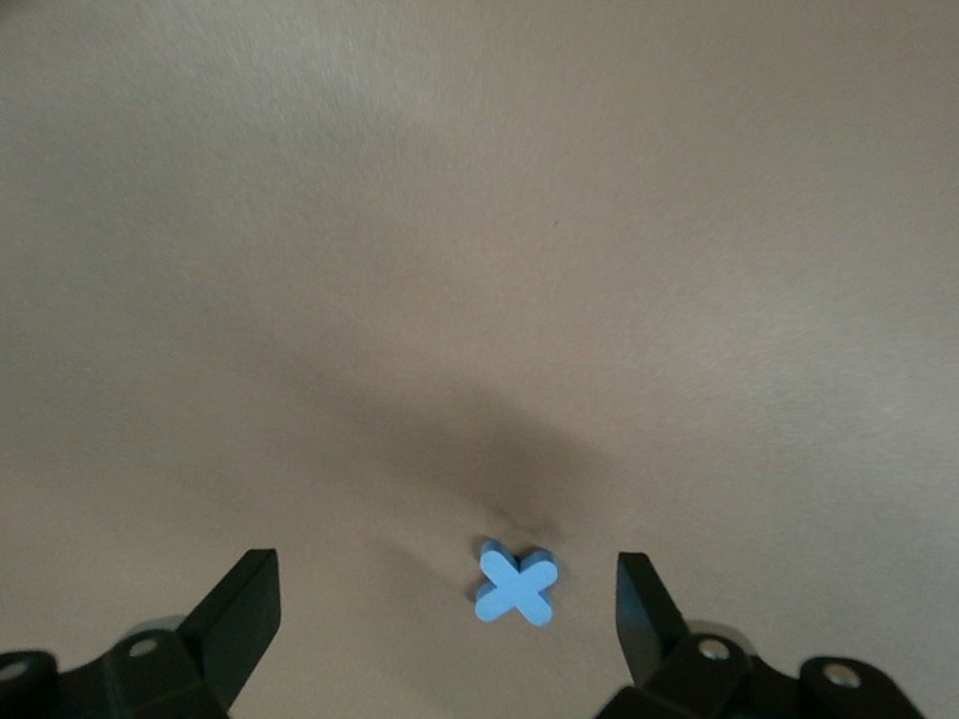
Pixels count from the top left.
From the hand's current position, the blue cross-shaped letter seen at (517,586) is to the right.
